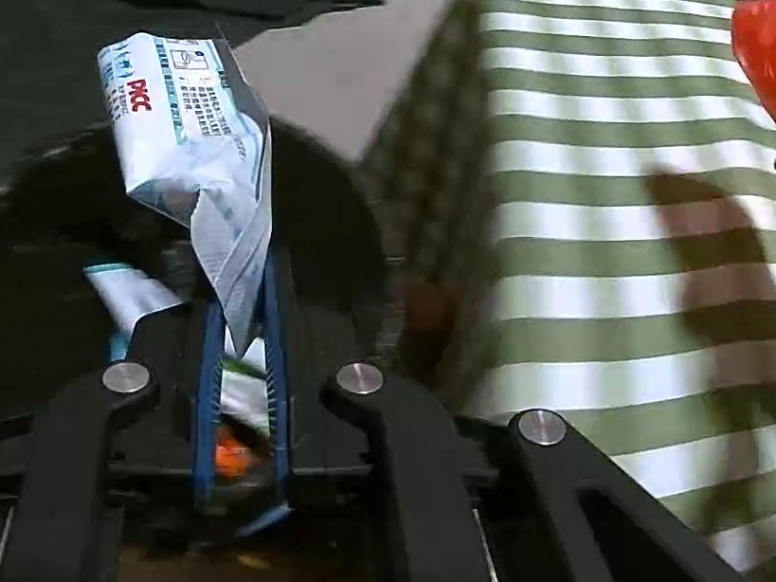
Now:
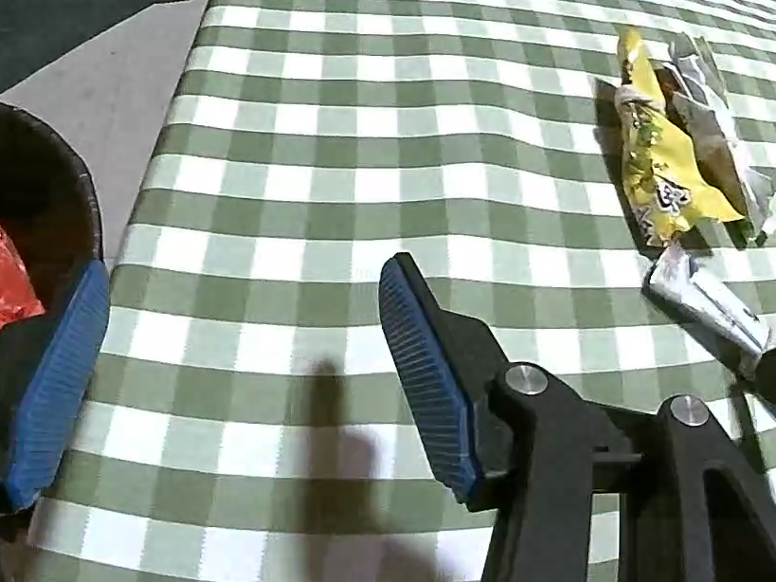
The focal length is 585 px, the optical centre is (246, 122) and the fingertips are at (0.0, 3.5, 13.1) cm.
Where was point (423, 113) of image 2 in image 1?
[688, 102]
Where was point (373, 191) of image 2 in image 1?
[677, 165]
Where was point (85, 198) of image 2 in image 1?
[364, 198]
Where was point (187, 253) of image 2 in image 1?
[560, 224]
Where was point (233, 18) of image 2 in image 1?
[508, 23]
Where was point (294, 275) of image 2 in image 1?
[645, 234]
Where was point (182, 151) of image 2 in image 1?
[523, 137]
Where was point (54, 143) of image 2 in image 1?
[321, 149]
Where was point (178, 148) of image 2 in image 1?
[518, 135]
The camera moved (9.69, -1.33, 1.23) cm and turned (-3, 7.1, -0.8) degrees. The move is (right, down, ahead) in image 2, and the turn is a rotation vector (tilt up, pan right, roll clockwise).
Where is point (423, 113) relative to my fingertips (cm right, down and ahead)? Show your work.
Match in image 1: (688, 102)
Lens distortion: too large to triangulate
Depth ≈ 20.3 cm
Right of the camera ≈ 6.3 cm
Down from the camera ≈ -0.3 cm
From the fingertips = (right, down, depth) - fingertips = (6.3, -0.3, 20.3) - (0.0, 3.5, 13.1) = (6.3, -3.8, 7.2) cm
Between the fingers? no
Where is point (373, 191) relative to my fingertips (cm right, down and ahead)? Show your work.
Match in image 1: (677, 165)
Lens distortion: too large to triangulate
Depth ≈ 18.1 cm
Right of the camera = (x - centre x) * depth / focal length = (373 - 246) * 18.1 / 585 = 3.9 cm
Down from the camera = (y - centre y) * depth / focal length = (191 - 122) * 18.1 / 585 = 2.1 cm
From the fingertips = (right, down, depth) - fingertips = (3.9, 2.1, 18.1) - (0.0, 3.5, 13.1) = (3.9, -1.4, 5.0) cm
Between the fingers? no
